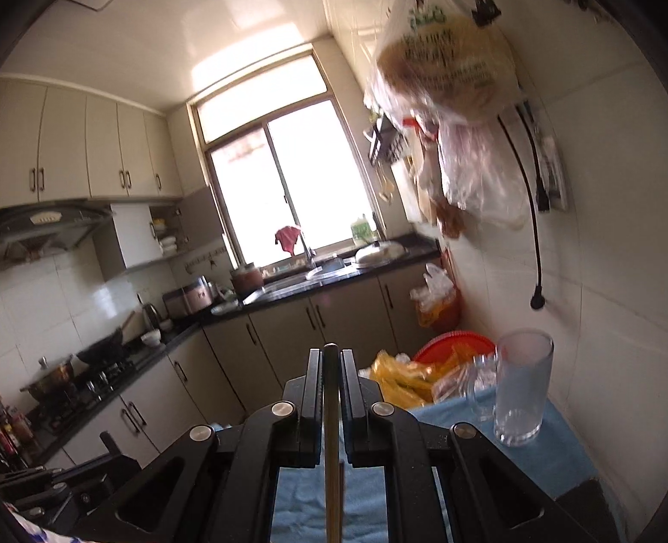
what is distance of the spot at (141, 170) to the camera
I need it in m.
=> about 1.398 m
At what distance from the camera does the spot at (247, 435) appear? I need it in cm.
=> about 6.1 cm
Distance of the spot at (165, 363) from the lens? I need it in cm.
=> about 108.4 cm
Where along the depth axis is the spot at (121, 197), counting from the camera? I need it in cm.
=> about 119.8 cm
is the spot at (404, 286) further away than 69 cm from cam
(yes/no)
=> yes
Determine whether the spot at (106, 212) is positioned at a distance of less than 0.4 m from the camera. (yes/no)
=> no
